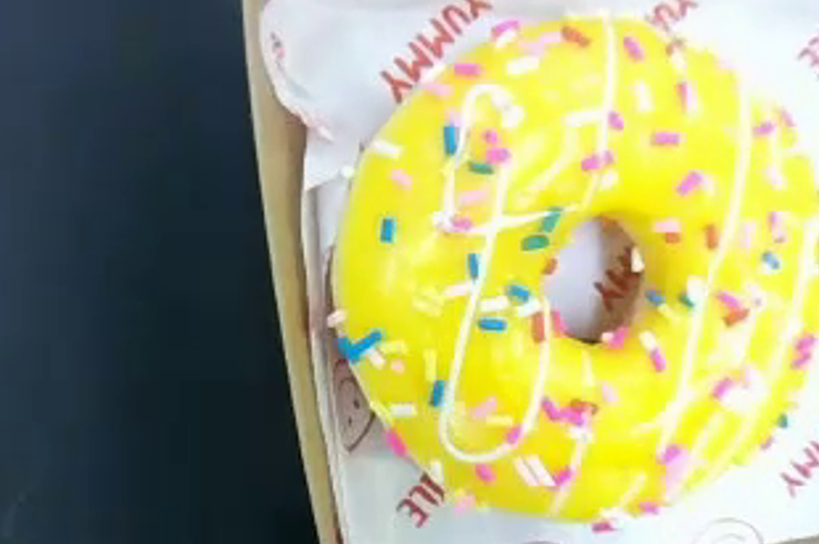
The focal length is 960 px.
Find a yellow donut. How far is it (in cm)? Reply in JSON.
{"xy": [566, 122], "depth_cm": 14.9}
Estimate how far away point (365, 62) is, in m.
0.170
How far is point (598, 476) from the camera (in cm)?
17.0
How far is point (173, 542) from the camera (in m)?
0.201
